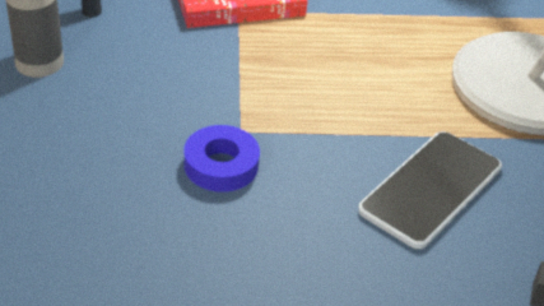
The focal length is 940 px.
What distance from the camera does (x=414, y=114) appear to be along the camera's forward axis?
93.8cm

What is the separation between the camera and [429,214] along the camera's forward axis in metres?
0.83

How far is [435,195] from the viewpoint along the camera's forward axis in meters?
0.84

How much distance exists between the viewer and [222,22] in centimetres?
102.6

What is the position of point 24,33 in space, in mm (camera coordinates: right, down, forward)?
(-243, -117, 907)

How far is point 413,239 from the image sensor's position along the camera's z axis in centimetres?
80.6

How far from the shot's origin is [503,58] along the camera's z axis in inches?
38.73

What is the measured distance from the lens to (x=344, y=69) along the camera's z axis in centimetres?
98.3

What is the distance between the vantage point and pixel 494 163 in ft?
2.89

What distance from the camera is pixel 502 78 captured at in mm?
959
